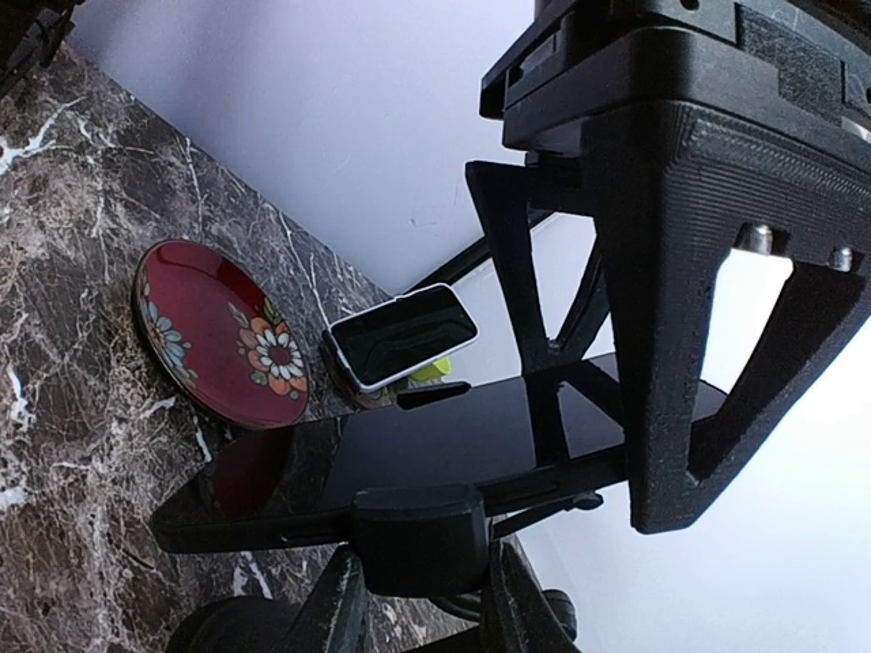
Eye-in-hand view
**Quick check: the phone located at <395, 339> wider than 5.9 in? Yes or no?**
no

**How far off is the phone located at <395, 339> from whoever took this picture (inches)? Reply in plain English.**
17.9 in.

